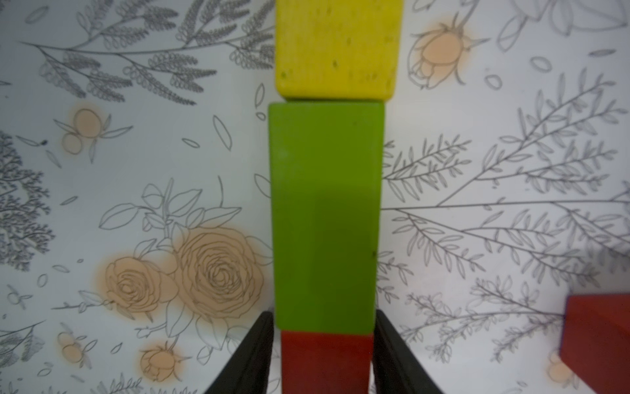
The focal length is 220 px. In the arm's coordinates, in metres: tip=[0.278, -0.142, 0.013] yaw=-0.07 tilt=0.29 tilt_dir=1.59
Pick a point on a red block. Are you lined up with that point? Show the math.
Red block: at (325, 362)
Going straight down, the gripper lands at: (318, 320)
Gap right in the image ~ 0.004 m
Gap up in the image ~ 0.002 m
Image right, in the arm's axes = (cos(yaw), sin(yaw)) = (cos(-0.07), sin(-0.07)) = (0.998, -0.070)
Image up, in the arm's axes = (-sin(yaw), cos(yaw)) = (0.070, 0.998)
Move = gap right * image right + gap up * image up = 0.004 * (0.998, -0.070) + 0.002 * (0.070, 0.998) = (0.004, 0.002) m
New position = tip + move = (0.278, -0.142) + (0.004, 0.002) = (0.282, -0.140) m
Length of the move = sqrt(0.004**2 + 0.002**2) = 0.004 m
Lined up (within 0.02 m)? 0.004 < 0.02, so yes
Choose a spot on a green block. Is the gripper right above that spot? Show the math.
Green block: at (325, 218)
Going straight down, the gripper lands at: (318, 320)
Gap right in the image ~ 0.003 m
Gap up in the image ~ 0.050 m
Image right, in the arm's axes = (cos(yaw), sin(yaw)) = (cos(-0.07), sin(-0.07)) = (0.998, -0.070)
Image up, in the arm's axes = (-sin(yaw), cos(yaw)) = (0.070, 0.998)
Move = gap right * image right + gap up * image up = 0.003 * (0.998, -0.070) + 0.050 * (0.070, 0.998) = (0.006, 0.050) m
New position = tip + move = (0.278, -0.142) + (0.006, 0.050) = (0.284, -0.092) m
Length of the move = sqrt(0.006**2 + 0.050**2) = 0.050 m
Lined up (within 0.02 m)? 0.050 >= 0.02, so no
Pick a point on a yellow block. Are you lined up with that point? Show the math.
Yellow block: at (336, 47)
Going straight down, the gripper lands at: (318, 320)
Gap right in the image ~ 0.006 m
Gap up in the image ~ 0.090 m
Image right, in the arm's axes = (cos(yaw), sin(yaw)) = (cos(-0.07), sin(-0.07)) = (0.998, -0.070)
Image up, in the arm's axes = (-sin(yaw), cos(yaw)) = (0.070, 0.998)
Move = gap right * image right + gap up * image up = 0.006 * (0.998, -0.070) + 0.090 * (0.070, 0.998) = (0.012, 0.089) m
New position = tip + move = (0.278, -0.142) + (0.012, 0.089) = (0.290, -0.053) m
Length of the move = sqrt(0.012**2 + 0.089**2) = 0.090 m
Lined up (within 0.02 m)? 0.090 >= 0.02, so no
